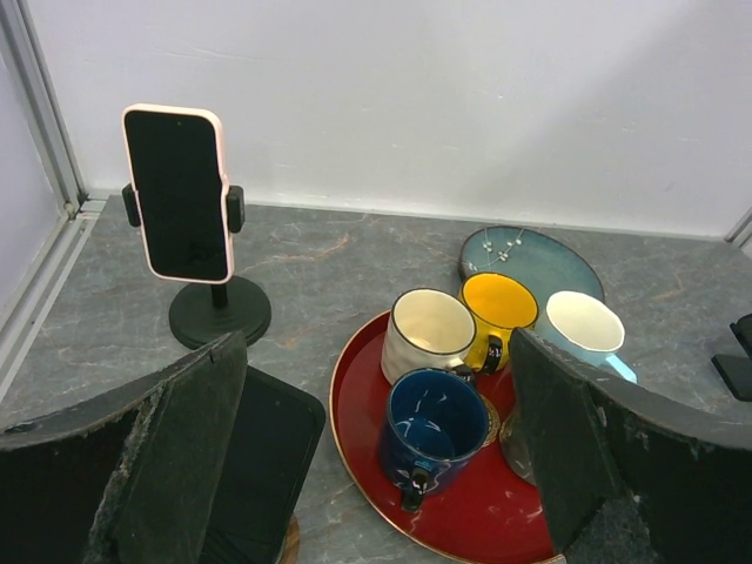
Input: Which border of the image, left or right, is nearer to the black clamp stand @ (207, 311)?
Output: Left.
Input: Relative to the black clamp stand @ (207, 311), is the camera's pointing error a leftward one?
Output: No.
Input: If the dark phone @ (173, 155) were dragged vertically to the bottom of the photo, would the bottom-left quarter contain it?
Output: Yes.
